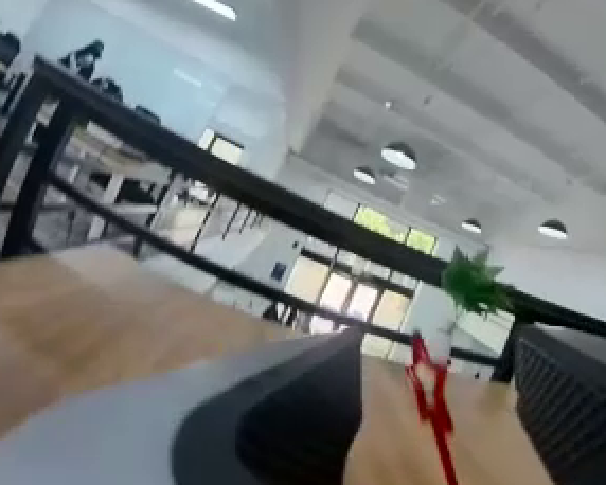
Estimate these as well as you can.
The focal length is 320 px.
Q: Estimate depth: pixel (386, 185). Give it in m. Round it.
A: Somewhere near 6.13 m.
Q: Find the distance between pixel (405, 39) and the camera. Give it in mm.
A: Depth: 3626 mm.
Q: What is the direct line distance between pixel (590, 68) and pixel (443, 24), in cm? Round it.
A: I get 184 cm.
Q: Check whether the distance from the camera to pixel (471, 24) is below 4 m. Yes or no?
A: Yes
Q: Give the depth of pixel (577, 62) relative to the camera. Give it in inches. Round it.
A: Roughly 85 in from the viewpoint.
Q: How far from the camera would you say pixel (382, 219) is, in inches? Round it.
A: 250 in from the camera.
